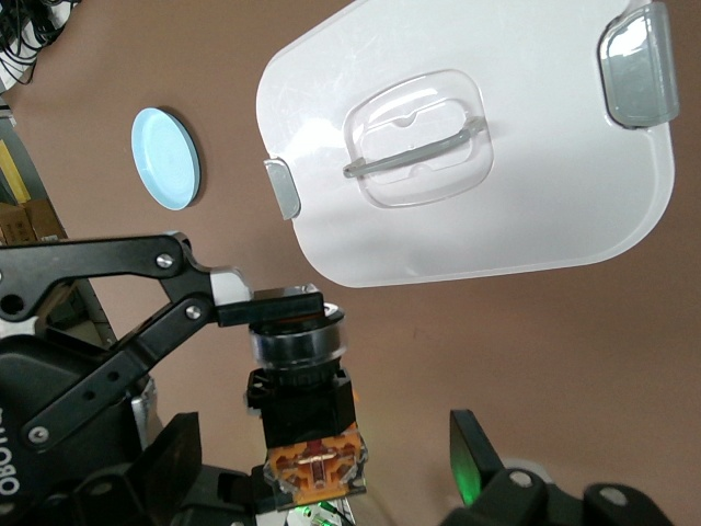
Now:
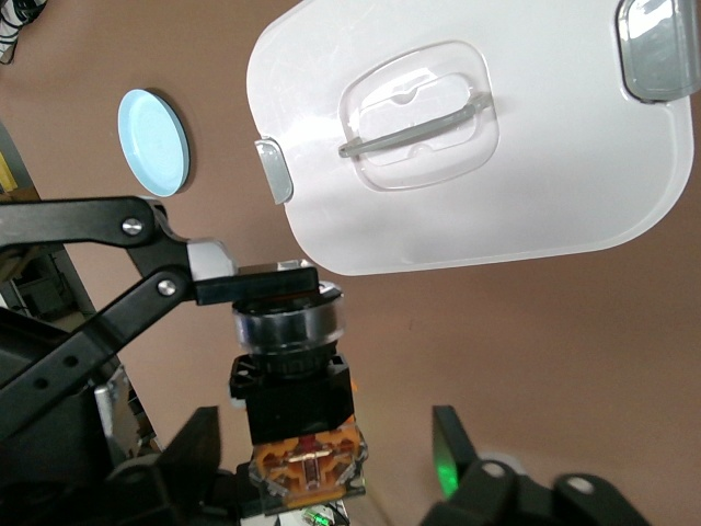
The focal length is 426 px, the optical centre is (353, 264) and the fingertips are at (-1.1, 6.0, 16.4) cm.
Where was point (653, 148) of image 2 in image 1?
[636, 170]
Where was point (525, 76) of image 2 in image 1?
[516, 102]
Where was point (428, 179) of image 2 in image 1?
[428, 196]
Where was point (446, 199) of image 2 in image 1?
[445, 216]
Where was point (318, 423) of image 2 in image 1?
[324, 430]
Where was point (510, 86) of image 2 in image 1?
[503, 111]
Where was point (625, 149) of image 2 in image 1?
[611, 171]
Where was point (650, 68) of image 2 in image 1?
[630, 97]
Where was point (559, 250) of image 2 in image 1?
[553, 264]
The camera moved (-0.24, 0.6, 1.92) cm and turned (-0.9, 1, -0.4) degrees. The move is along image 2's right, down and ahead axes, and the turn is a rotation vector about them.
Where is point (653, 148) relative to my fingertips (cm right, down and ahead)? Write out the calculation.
Same point in image 1: (636, 170)
Lens distortion: small
Corrected for the turn = (636, 170) rotated by (0.9, -1, 0.4) degrees = (627, 166)
Shift in x = 627 - 653 = -26 px
Pixels from centre = 627 - 353 = 274 px
Depth = (focal length × move right - pixels from centre × move ahead) / shift = (426 × (-0.24) - 274 × 1.92) / (-26) = (-102.24 - 526.08) / (-26) = -628.32 / (-26) = 24.2 cm
Right of the camera ≈ 17.3 cm
Down from the camera ≈ -6.7 cm
Offset = (right, down, depth) - fingertips = (17.3, -6.7, 24.2) - (-1.1, 6.0, 16.4) = (18.4, -12.7, 7.8) cm
If I closed now, would that point be between the fingertips? no
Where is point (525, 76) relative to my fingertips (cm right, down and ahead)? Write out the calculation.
Same point in image 1: (516, 102)
Lens distortion: small
Corrected for the turn = (516, 102) rotated by (0.9, -1, 0.4) degrees = (510, 97)
Shift in y = 97 - 76 = 21 px
Pixels from centre = 97 - 264 = -167 px
Depth = (focal length × move down - pixels from centre × move ahead) / shift = (426 × 0.6 - (-167) × 1.92) / 21 = (255.6 - (-320.64)) / 21 = 576.24 / 21 = 27.4 cm
Right of the camera ≈ 11.3 cm
Down from the camera ≈ -12.3 cm
Offset = (right, down, depth) - fingertips = (11.3, -12.3, 27.4) - (-1.1, 6.0, 16.4) = (12.4, -18.3, 11.0) cm
If I closed now, would that point be between the fingertips? no
